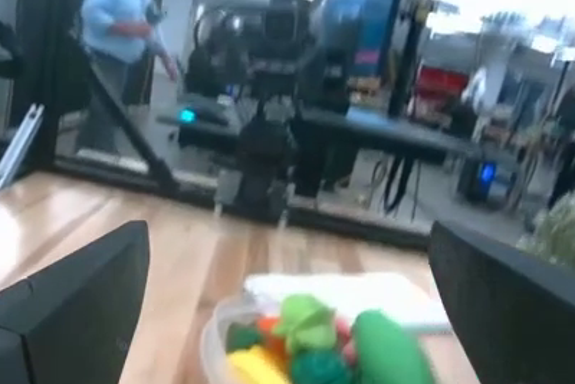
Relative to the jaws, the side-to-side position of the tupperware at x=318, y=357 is 1.7 inches right.
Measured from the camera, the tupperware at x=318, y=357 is 13.6 inches away.
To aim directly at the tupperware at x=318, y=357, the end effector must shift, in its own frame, down.
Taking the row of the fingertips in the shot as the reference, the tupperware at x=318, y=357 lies below it.
